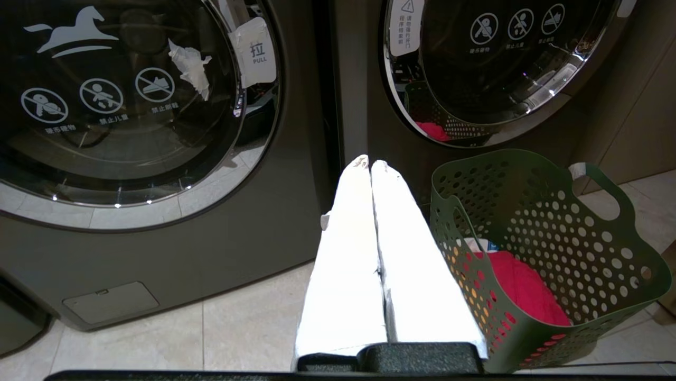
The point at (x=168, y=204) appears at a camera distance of 644 millimeters.
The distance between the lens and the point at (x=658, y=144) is 990 millimeters.
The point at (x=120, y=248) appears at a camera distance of 677 millimeters.
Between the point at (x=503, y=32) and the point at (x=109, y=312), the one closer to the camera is the point at (x=503, y=32).
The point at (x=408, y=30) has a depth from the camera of 564 millimeters.
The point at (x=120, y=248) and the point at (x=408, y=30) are 672 millimeters apart.
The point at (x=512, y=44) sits 644 millimeters from the camera.
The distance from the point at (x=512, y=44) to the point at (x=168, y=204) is 714 millimeters.
